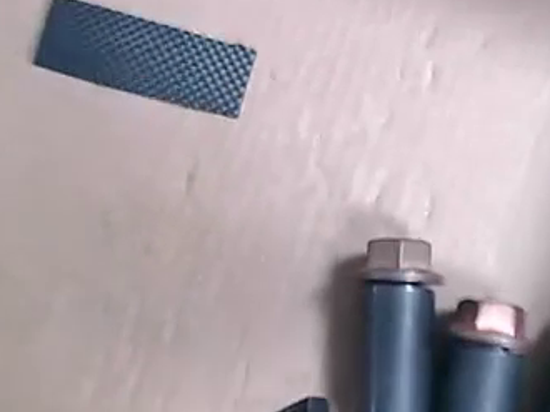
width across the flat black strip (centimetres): 1.7
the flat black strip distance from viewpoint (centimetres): 17.5
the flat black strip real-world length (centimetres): 4.9
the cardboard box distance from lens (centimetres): 17.2
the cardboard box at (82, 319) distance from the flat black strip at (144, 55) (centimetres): 6.3
